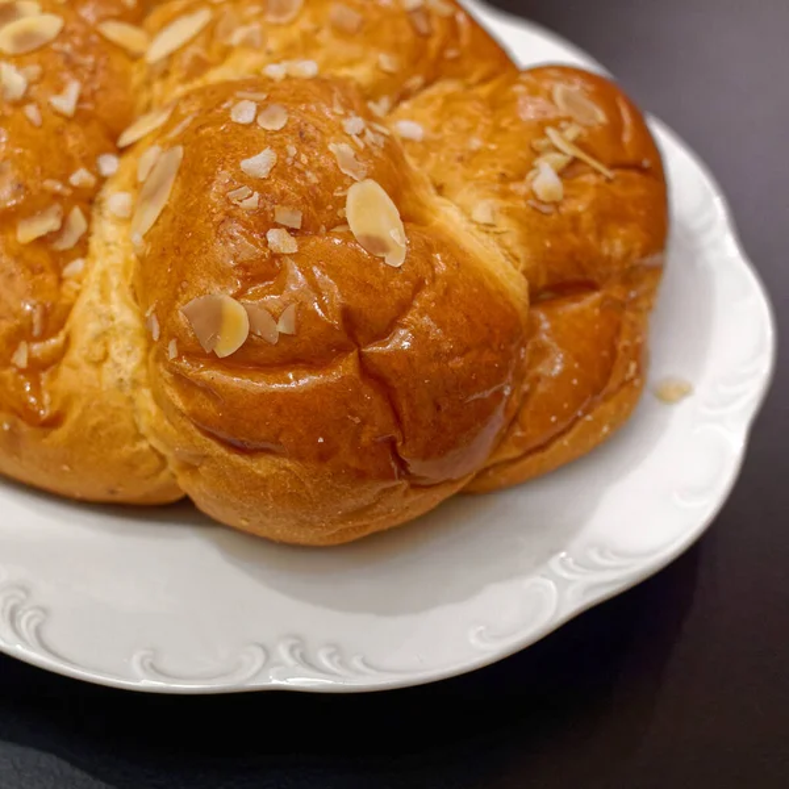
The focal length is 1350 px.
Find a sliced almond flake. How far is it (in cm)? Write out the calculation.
Position in the image: (155, 192)
Endpoints: (133, 238), (179, 145)
Apparent size = sqrt((179 - 133)^2 + (238 - 145)^2) = 104 px
Physical size: about 1.9 cm
Distance from the camera = focal length * physical size / apparent size = 1350 * 1.9 / 104 = 24.7 cm
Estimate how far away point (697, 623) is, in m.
0.283
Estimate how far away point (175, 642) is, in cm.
24.3
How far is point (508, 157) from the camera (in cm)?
26.0
